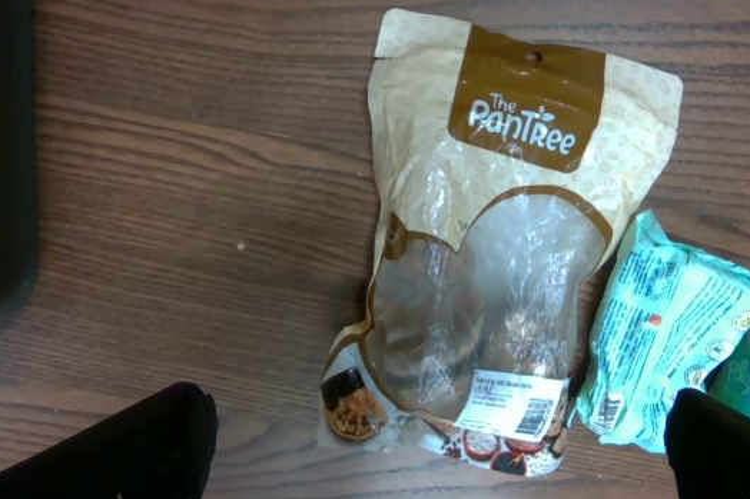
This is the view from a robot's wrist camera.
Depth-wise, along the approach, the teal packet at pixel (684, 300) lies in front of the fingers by 4.7 inches.
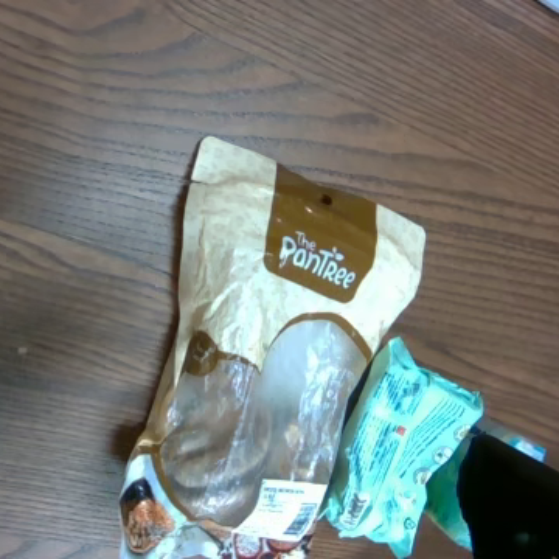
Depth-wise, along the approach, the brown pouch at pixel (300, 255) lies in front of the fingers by 6.7 inches.
